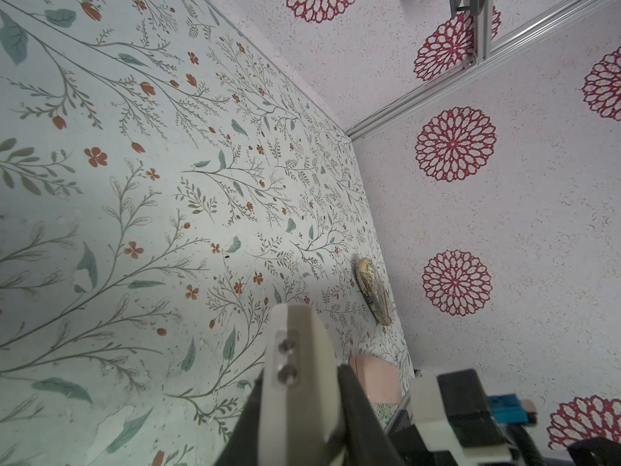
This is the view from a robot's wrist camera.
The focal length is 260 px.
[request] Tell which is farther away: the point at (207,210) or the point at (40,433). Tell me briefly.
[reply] Looks like the point at (207,210).
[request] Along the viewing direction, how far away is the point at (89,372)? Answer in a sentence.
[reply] The depth is 7.0 in.
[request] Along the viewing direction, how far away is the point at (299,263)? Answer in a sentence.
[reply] The depth is 16.4 in.
